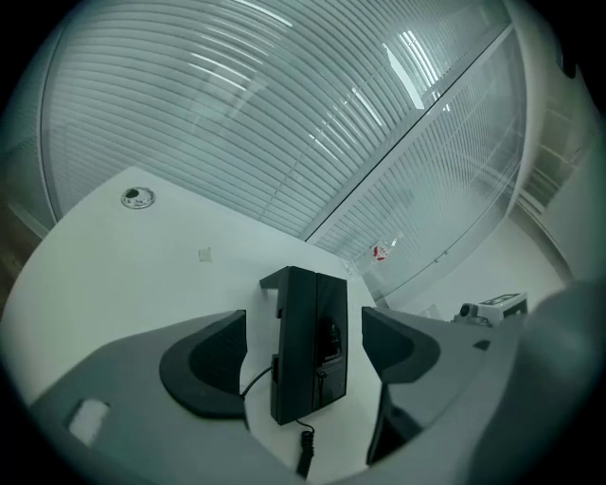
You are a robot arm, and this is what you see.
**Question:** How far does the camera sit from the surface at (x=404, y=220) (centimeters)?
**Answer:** The depth is 53.8 centimeters.

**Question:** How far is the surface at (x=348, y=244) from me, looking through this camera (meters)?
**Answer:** Looks like 0.571 meters.

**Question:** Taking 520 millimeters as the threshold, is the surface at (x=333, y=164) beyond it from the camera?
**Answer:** No.

